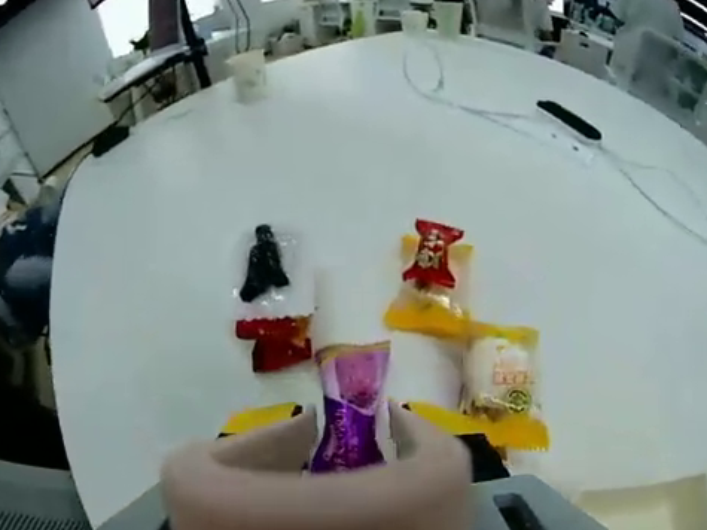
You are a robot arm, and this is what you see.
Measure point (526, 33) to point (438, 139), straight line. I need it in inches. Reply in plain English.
A straight line from point (526, 33) to point (438, 139) would be 68 in long.
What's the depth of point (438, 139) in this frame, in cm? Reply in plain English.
The camera sees point (438, 139) at a depth of 32 cm.
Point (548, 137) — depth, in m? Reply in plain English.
The z-distance from the camera to point (548, 137) is 0.32 m.
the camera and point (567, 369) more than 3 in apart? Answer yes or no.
yes
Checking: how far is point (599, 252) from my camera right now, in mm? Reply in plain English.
From the viewpoint of this photo, point (599, 252) is 205 mm away.
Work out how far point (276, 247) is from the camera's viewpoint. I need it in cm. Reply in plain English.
Point (276, 247) is at a depth of 17 cm.
